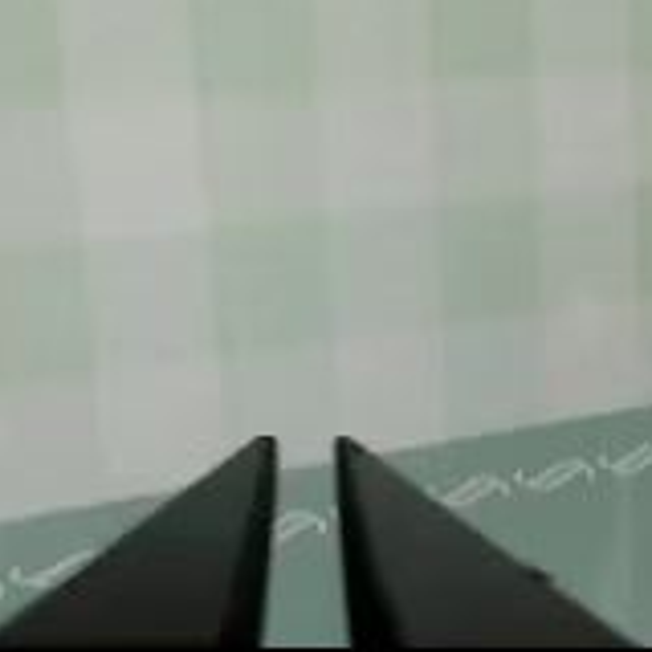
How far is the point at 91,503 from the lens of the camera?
12.13 inches

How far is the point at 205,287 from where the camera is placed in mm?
313

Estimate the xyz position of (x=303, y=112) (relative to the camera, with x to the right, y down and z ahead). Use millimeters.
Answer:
(-7, -69, 316)

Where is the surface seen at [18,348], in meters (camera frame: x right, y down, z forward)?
(-0.094, 0.007, 0.297)

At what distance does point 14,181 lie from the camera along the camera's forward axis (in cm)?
29.1

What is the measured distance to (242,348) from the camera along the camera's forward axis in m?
0.319

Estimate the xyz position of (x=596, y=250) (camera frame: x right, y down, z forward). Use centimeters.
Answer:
(9.8, -2.7, 35.6)

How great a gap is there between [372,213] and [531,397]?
0.090 metres

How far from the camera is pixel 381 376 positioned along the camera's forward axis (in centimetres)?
33.5

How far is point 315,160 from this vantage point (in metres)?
0.319

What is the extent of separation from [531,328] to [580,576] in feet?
0.318

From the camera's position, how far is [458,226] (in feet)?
1.109

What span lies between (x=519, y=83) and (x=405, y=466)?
0.455 ft

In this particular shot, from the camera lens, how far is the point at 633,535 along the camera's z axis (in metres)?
0.373

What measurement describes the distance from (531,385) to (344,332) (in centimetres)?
7.5

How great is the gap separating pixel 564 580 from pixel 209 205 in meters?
0.191

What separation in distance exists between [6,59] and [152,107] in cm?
4.5

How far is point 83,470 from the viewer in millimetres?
307
